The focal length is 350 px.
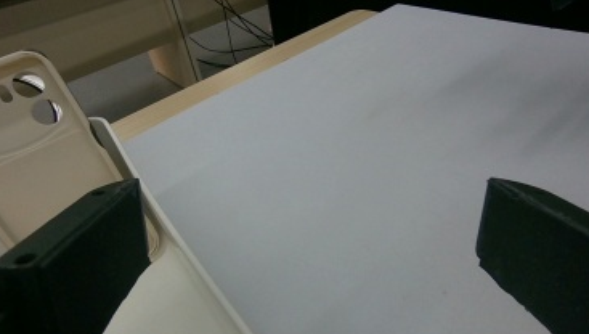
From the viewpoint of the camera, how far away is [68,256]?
62 millimetres

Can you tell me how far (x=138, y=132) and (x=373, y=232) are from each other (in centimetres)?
34.2

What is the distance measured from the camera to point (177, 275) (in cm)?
25.8

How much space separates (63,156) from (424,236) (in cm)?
26.9

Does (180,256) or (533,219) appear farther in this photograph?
(180,256)

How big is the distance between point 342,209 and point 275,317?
0.340ft

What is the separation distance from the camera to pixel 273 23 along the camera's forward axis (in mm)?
1613

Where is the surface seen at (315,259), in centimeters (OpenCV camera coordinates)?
(1.5, 6.8, 25.7)

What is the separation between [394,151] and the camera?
1.109ft

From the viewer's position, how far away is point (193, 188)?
12.96 inches

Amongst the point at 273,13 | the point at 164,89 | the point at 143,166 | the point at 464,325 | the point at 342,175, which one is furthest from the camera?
the point at 164,89

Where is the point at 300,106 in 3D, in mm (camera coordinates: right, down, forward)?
(7, -72, 419)

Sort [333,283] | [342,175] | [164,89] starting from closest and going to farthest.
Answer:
[333,283]
[342,175]
[164,89]

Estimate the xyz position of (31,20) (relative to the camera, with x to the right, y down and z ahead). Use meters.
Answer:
(-0.999, -0.558, 1.278)

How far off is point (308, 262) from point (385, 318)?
64mm

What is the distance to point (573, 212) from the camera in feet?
0.24

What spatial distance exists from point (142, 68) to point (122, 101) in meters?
0.44

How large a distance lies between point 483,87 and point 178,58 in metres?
1.68

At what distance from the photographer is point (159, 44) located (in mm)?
1635

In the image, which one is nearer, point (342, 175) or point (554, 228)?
point (554, 228)

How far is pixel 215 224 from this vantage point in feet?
0.96

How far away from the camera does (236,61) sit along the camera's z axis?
6.936 feet

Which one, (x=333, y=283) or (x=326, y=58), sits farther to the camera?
(x=326, y=58)
